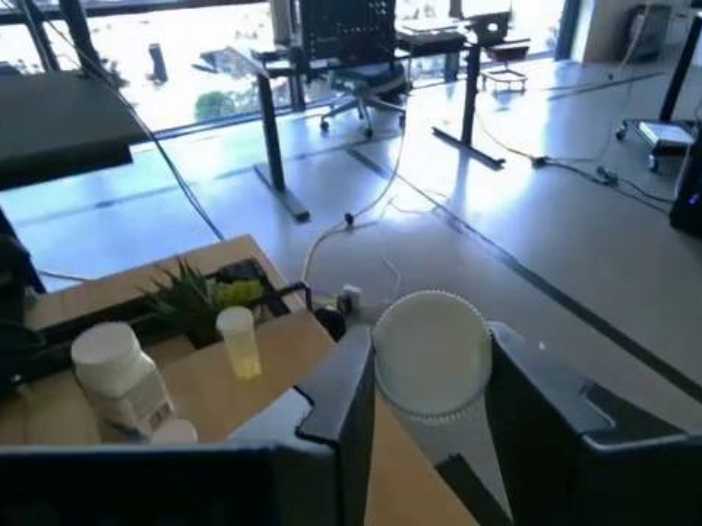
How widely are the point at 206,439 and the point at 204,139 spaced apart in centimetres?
342.5

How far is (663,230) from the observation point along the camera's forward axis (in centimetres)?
229.7

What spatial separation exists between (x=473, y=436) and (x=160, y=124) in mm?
3253

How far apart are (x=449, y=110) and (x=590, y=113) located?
1145 millimetres

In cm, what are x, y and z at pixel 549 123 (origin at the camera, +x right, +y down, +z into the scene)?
(153.9, -108.4, 358.1)

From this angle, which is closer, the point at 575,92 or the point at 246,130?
the point at 246,130

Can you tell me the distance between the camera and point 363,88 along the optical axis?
11.527 ft

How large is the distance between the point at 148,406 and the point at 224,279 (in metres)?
0.38

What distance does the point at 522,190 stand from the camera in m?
2.71

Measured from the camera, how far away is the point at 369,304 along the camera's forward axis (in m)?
1.95

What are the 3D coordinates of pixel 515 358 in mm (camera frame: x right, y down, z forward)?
(30, 17, 84)

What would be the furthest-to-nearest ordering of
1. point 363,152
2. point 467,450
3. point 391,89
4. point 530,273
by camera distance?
point 391,89, point 363,152, point 530,273, point 467,450

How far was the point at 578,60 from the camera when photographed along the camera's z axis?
16.315 ft

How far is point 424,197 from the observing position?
2.67 m

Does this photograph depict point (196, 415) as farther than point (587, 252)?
No

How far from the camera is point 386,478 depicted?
32.7cm

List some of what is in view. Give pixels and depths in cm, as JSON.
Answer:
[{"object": "white cap", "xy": [433, 355], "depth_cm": 9.8}]

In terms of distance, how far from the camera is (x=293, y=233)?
2.44 m
